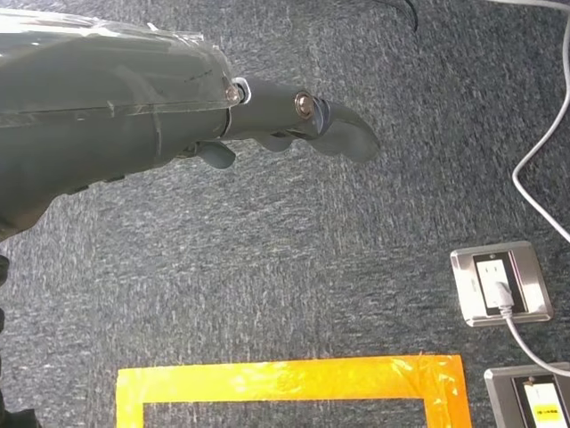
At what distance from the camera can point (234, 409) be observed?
1.995 ft

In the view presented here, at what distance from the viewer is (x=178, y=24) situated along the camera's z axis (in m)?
0.831

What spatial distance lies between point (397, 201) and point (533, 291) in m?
0.222

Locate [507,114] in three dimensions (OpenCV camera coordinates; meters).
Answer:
(0.351, -0.157, 0.615)

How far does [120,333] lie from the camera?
695 millimetres

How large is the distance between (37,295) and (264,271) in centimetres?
49.3

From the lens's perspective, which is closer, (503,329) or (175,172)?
(503,329)

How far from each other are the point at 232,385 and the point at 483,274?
41.9 cm

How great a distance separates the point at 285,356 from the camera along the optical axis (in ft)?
1.996

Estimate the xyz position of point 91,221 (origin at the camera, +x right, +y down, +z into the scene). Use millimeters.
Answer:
(-401, 16, 778)

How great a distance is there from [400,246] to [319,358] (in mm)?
213

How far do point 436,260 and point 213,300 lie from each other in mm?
370

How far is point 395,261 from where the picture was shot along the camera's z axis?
0.599 metres

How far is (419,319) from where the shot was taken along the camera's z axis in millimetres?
569

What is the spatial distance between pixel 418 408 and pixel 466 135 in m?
0.417

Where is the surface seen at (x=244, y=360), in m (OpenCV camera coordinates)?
(-0.066, 0.238, 0.623)

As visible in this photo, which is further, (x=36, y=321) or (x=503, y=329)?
(x=36, y=321)

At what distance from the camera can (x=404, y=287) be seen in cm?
58.6

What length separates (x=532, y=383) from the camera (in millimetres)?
512

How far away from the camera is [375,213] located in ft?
2.055
